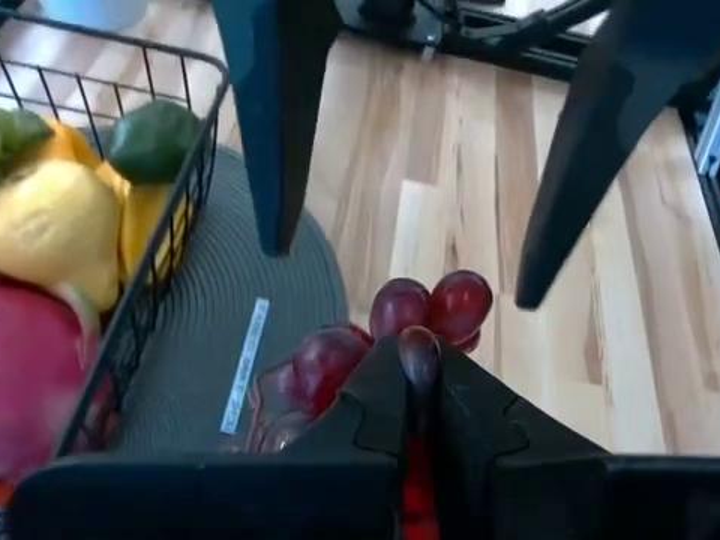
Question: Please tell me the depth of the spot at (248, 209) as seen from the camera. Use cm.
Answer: approximately 40.0 cm

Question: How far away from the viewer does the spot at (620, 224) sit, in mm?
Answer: approximately 448 mm

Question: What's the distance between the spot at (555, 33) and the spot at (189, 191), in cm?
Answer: approximately 42.3 cm

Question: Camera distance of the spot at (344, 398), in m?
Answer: approximately 0.074 m

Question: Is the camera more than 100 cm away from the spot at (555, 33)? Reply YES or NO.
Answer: NO

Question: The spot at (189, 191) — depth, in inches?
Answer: approximately 12.0 in

